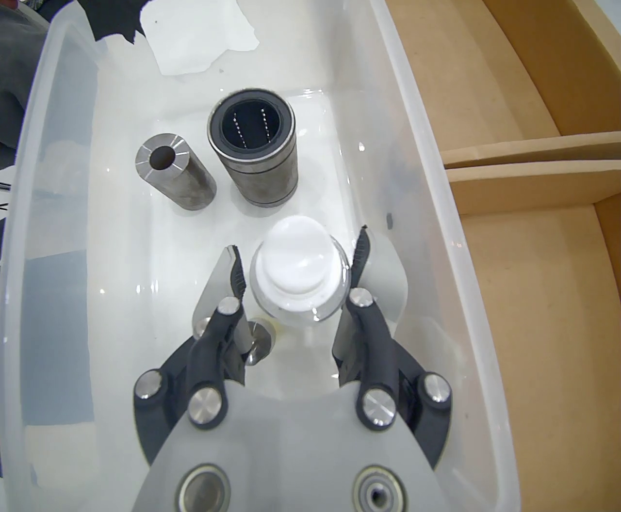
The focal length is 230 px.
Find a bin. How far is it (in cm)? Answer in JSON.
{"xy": [427, 203], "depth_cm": 9.6}
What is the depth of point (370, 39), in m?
0.12
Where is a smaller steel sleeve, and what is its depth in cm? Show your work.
Pixel: (175, 172)
Endpoints: (162, 193), (192, 151)
Size in pixels = sqrt((192 - 162)^2 + (193 - 151)^2) = 52 px
Real size ≈ 3.7 cm
Depth = focal length * real size / size in pixels = 230 * 3.7 / 52 = 16.4 cm
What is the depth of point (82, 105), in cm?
14.0
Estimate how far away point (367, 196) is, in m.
0.17
